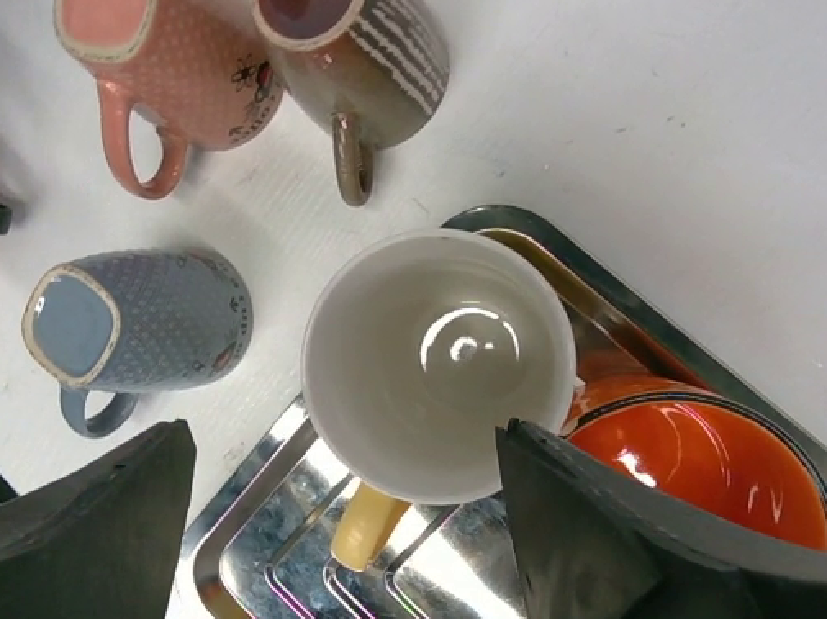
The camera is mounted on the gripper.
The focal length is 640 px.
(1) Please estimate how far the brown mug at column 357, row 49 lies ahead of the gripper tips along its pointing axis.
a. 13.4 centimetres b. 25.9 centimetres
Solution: a.
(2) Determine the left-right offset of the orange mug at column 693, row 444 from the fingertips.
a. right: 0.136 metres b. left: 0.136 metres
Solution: a.
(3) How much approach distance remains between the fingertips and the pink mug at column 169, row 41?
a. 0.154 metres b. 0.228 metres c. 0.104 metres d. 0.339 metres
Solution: a.
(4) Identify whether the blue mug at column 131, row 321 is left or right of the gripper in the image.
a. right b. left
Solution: b.
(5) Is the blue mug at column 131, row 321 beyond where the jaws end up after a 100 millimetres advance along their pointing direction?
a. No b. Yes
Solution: a.
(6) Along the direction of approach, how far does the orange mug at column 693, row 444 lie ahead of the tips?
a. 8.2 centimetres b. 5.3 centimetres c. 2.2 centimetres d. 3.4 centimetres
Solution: b.
